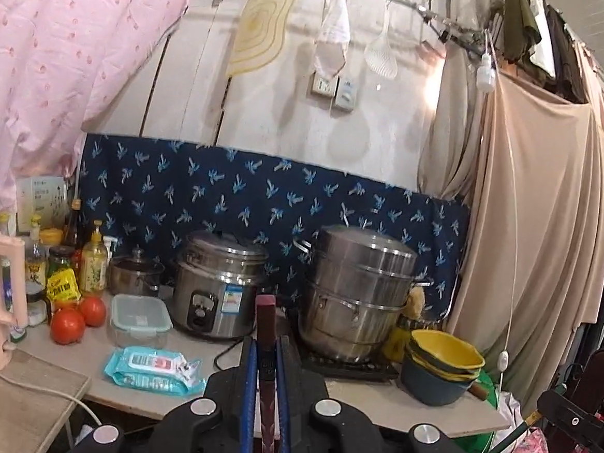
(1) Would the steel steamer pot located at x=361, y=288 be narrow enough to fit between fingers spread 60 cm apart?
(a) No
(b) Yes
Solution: (b) Yes
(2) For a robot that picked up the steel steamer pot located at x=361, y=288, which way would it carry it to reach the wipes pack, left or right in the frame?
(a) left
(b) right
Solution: (a) left
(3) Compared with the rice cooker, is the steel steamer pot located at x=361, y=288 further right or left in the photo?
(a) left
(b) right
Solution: (b) right
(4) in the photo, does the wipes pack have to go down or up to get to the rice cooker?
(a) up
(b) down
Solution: (a) up
